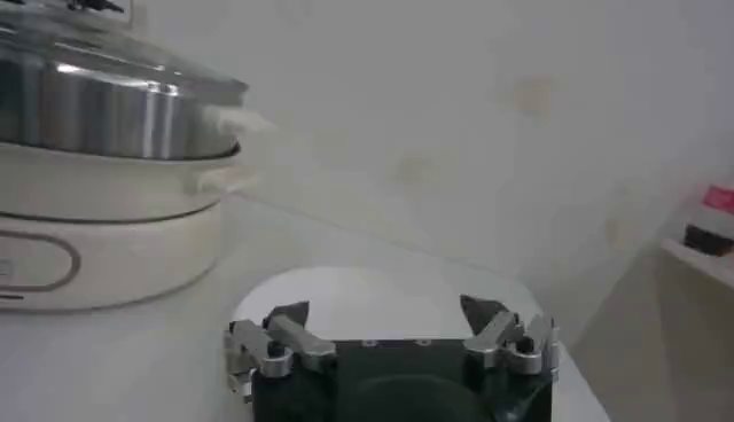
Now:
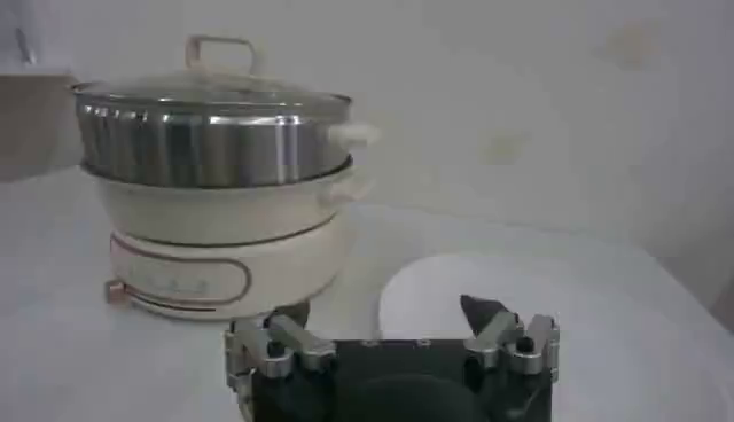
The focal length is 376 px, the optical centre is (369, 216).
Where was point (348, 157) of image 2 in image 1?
[235, 145]
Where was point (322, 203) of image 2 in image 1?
[189, 190]
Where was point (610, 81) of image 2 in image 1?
[512, 124]
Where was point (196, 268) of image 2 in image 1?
[1, 242]
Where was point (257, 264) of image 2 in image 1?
[90, 247]
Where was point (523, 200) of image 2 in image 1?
[423, 224]
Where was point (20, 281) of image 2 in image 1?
out of view
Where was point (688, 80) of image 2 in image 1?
[574, 137]
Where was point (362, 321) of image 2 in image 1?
[217, 328]
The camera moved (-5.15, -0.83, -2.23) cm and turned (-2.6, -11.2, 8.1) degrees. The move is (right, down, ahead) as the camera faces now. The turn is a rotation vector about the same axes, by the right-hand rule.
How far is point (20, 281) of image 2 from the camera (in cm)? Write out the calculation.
Match in image 1: out of view, so can't triangulate
Depth by eye ≈ 44.6 cm
